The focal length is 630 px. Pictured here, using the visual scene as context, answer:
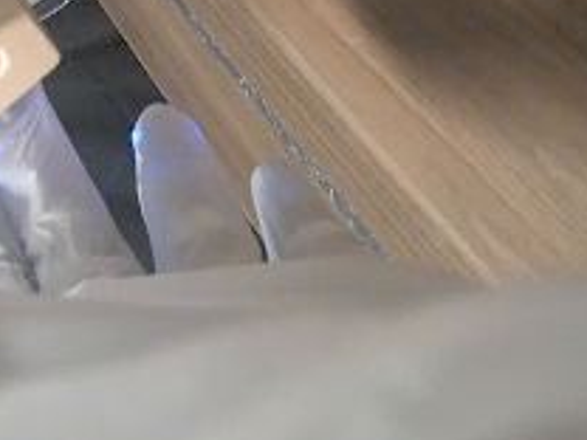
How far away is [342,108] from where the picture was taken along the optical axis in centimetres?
29.7

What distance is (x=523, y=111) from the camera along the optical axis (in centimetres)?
19.8

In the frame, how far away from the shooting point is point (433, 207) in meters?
0.275

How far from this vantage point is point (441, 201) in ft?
0.874

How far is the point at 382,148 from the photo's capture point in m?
0.285

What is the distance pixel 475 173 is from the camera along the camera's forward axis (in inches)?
9.26

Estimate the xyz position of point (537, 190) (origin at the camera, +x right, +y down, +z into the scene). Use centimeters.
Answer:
(6.5, -0.7, 21.2)

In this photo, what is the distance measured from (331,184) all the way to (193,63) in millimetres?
181

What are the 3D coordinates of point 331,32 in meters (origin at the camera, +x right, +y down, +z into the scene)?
(0.011, -0.067, 0.266)

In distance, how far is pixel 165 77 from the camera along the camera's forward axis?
2.060 ft

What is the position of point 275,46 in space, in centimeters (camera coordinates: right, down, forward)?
(-1.2, -7.8, 32.4)

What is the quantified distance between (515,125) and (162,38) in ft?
1.282

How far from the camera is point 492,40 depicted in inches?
7.57

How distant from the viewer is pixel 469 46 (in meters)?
0.201
